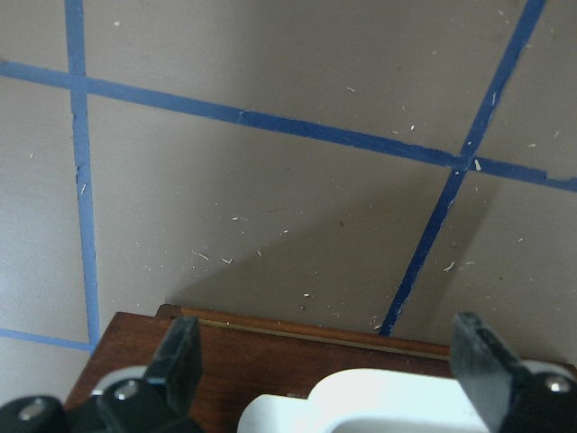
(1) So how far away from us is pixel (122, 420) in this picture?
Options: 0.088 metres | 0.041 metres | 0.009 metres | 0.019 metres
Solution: 0.088 metres
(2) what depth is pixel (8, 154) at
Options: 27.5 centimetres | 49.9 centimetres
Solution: 27.5 centimetres
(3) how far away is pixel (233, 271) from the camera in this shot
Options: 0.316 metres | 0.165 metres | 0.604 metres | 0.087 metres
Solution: 0.316 metres
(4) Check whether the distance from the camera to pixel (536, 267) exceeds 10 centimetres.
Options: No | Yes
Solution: Yes
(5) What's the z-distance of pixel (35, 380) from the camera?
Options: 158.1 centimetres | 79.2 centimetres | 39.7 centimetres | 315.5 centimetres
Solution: 39.7 centimetres
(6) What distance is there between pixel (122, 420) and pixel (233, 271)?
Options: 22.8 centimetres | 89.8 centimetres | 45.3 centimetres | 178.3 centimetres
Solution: 22.8 centimetres
